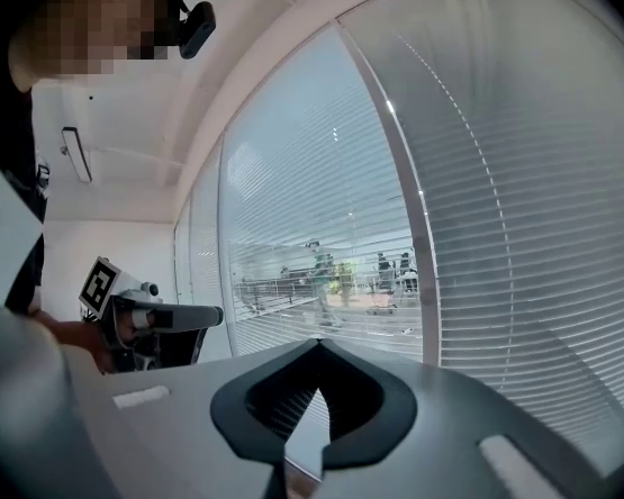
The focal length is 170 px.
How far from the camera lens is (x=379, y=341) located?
37.6 centimetres

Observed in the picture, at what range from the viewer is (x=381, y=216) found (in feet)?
1.274

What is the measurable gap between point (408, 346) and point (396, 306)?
0.340 feet

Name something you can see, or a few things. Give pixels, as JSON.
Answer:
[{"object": "blinds", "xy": [505, 201]}]

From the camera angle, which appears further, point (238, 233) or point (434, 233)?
point (238, 233)

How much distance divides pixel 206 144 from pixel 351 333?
2.162 metres

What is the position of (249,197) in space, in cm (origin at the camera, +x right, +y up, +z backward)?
(-30.8, 25.6, -79.9)

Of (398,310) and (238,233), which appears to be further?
(238,233)

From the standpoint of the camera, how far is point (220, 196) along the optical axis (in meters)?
1.059

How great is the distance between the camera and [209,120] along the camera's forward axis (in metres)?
1.655

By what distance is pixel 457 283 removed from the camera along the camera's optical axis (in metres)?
0.265

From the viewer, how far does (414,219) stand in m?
0.331

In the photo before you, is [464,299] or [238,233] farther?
[238,233]

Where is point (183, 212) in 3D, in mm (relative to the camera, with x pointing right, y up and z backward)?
(-1920, 561, -2233)

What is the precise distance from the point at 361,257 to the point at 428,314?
0.208 metres

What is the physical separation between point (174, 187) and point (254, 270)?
3.828 metres

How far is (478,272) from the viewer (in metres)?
0.239

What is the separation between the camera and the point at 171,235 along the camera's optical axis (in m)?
2.959
